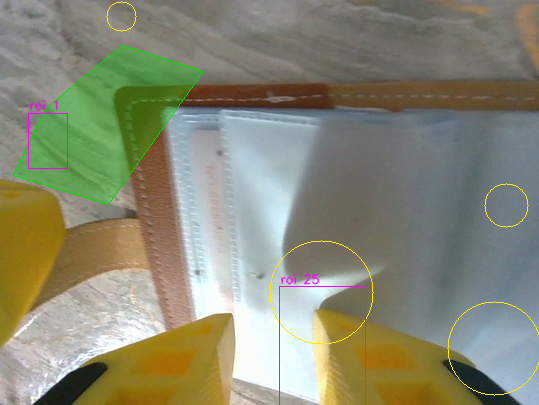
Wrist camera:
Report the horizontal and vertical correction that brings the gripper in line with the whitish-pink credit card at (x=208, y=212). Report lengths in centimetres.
left 1.9; up 2.9
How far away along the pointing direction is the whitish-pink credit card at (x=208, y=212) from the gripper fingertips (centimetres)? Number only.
1.5
